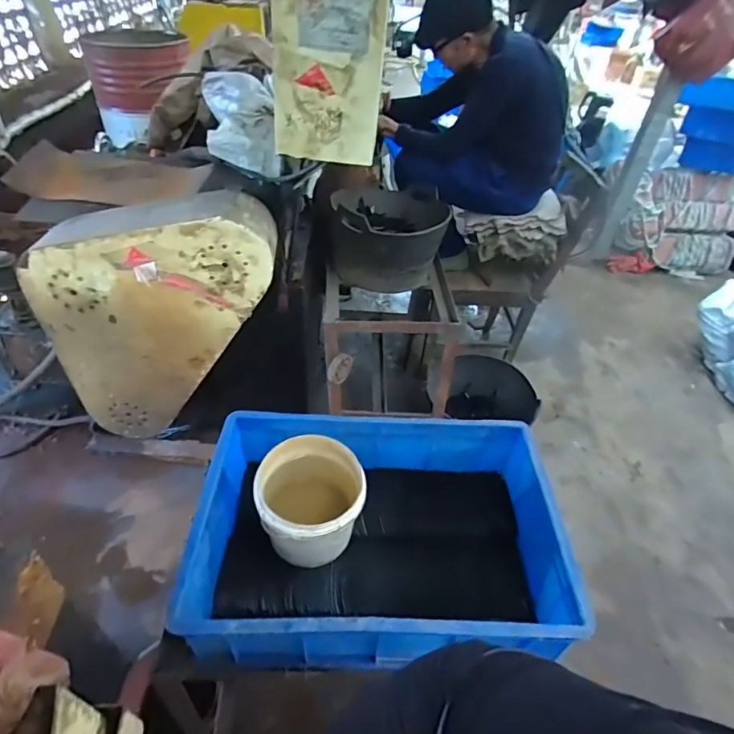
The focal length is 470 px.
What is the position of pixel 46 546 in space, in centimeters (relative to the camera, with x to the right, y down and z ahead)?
(-92.5, 51.9, 134.9)

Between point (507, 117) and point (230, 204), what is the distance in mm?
864

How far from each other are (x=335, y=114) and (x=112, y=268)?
1.981 feet

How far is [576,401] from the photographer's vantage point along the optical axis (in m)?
2.009

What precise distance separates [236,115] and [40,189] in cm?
54.0

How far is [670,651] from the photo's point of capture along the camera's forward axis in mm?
1291

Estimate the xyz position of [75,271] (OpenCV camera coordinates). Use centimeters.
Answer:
(-67.6, -22.1, 108.4)

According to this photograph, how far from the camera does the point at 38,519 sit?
4.635 feet

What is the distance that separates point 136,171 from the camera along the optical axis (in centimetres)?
130.4

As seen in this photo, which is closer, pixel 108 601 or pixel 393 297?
pixel 108 601

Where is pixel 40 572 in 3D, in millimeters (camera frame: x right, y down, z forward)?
(-500, 314, 716)

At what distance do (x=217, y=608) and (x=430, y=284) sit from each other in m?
1.025

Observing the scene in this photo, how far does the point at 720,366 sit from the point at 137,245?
242.0cm

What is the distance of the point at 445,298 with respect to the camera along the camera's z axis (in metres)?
1.352

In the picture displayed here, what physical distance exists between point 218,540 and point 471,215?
4.418 feet

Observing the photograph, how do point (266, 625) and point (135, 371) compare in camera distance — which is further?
point (135, 371)

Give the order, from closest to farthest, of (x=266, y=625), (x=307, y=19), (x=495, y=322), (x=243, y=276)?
(x=266, y=625), (x=307, y=19), (x=243, y=276), (x=495, y=322)

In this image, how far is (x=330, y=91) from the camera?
2.844 ft

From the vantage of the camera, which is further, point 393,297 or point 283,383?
point 393,297

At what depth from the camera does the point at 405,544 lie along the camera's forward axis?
794 mm

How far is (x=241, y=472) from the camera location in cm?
82.5

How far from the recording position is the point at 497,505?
0.836m

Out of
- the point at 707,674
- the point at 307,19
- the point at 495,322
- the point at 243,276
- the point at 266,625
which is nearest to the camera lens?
the point at 266,625
